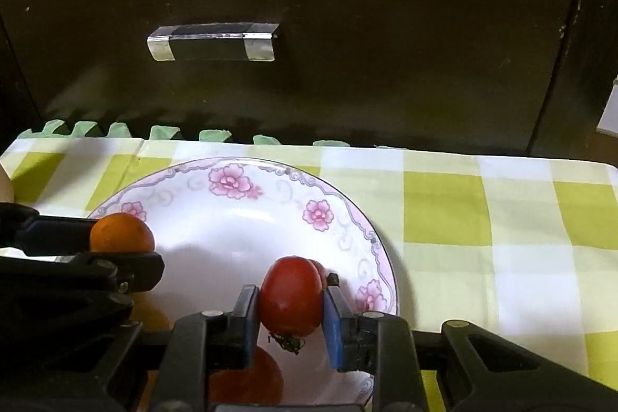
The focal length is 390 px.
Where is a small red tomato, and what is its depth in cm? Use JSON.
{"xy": [290, 308], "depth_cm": 13.3}
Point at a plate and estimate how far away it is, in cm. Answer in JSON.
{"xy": [220, 217], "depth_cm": 23.4}
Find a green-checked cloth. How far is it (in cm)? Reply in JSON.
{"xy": [544, 253], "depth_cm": 19.9}
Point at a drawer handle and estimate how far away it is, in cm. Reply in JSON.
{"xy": [211, 40], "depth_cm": 22.9}
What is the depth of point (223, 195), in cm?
23.6
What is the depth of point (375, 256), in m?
0.184
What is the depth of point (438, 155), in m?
0.258
